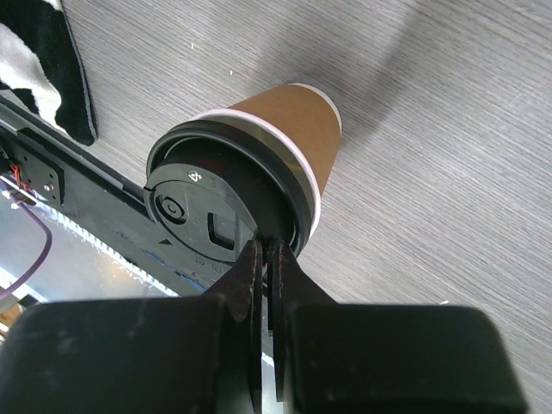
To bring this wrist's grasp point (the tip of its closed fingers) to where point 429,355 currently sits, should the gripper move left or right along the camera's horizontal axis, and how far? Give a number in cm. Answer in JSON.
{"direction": "right", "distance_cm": 1.7}

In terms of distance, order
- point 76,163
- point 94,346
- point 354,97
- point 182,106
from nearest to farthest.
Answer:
point 94,346, point 354,97, point 182,106, point 76,163

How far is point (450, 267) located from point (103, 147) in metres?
0.348

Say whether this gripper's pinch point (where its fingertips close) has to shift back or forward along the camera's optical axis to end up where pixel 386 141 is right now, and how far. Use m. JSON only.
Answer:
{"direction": "forward", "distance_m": 0.076}

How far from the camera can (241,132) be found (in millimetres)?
142

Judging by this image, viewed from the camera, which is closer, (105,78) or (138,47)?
(138,47)

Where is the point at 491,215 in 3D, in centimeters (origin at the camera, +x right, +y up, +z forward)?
(14.3, -0.6, 22.4)

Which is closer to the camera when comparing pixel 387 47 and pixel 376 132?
pixel 387 47

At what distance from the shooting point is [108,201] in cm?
40.4

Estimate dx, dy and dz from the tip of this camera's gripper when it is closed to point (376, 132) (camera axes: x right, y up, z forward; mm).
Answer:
(69, 68, 75)

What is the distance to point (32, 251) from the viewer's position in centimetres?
59.6

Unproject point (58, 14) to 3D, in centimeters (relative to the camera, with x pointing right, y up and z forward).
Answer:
(-17.7, 15.5, 26.9)

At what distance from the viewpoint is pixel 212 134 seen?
0.140m

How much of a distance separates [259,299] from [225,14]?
8.17 inches

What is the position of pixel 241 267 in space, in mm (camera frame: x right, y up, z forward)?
(-11, -19, 105)

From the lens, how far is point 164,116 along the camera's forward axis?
294 millimetres

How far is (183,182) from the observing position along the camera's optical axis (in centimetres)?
14.7

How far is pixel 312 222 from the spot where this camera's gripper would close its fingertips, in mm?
26

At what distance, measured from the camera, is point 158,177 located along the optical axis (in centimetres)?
15.1

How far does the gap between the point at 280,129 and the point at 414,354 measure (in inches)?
5.14

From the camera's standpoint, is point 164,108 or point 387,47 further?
point 164,108

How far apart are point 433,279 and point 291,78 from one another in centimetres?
19.3

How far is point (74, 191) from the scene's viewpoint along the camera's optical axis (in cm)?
42.1

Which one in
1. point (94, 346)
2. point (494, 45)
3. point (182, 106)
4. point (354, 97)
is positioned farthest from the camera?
point (182, 106)

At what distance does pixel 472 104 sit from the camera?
193 mm

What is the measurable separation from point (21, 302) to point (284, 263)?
858 mm

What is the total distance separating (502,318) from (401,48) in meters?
0.224
